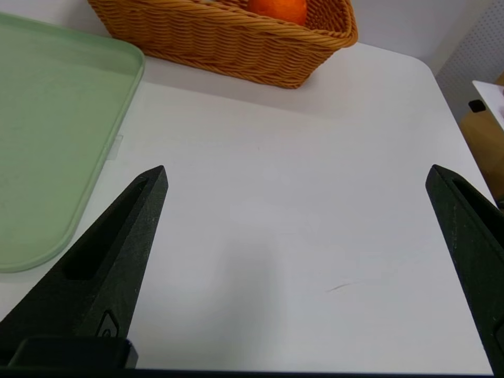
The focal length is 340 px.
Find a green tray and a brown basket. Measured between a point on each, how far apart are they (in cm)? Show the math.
Green tray: at (33, 82), depth ≈ 32.0 cm
Brown basket: at (199, 33), depth ≈ 34.8 cm
Gap across the image ≈ 16.2 cm
Depth gap = 34.8 - 32.0 = 2.8 cm
Distance = √(gap across the image² + depth gap²) = √(16.2² + 2.8²) = 16.4 cm
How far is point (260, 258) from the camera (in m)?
0.267
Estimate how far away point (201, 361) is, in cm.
21.2
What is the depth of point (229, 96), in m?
0.385
